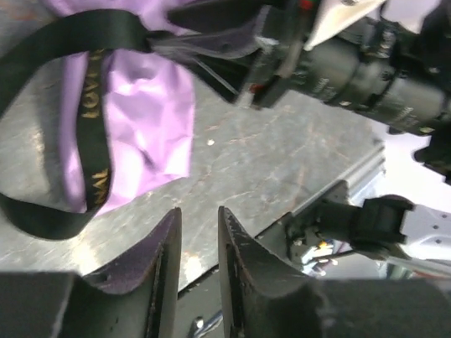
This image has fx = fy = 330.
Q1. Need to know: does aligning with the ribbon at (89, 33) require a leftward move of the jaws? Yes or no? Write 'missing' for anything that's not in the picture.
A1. Yes

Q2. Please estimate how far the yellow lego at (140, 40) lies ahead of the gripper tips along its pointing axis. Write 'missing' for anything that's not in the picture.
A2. missing

